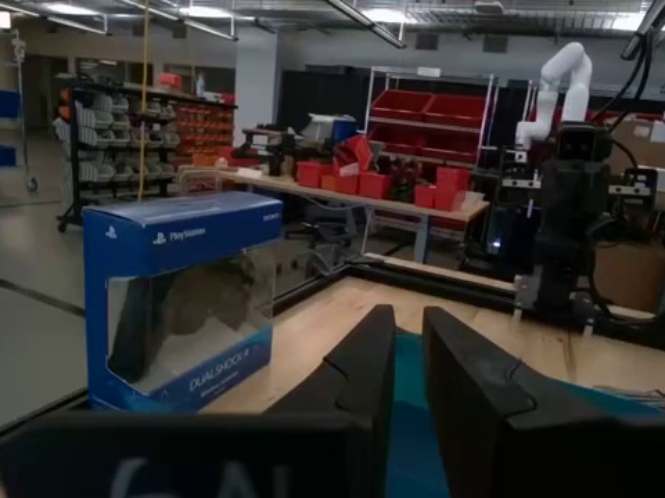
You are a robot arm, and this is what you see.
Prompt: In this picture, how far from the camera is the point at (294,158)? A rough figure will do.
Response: 9 feet

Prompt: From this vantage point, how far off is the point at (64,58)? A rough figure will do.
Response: 17 feet

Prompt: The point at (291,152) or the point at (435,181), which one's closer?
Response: the point at (435,181)

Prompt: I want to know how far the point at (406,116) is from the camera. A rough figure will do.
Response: 14 feet

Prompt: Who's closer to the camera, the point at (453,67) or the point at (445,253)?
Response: the point at (445,253)

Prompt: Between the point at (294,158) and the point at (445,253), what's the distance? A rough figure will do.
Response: 5 feet

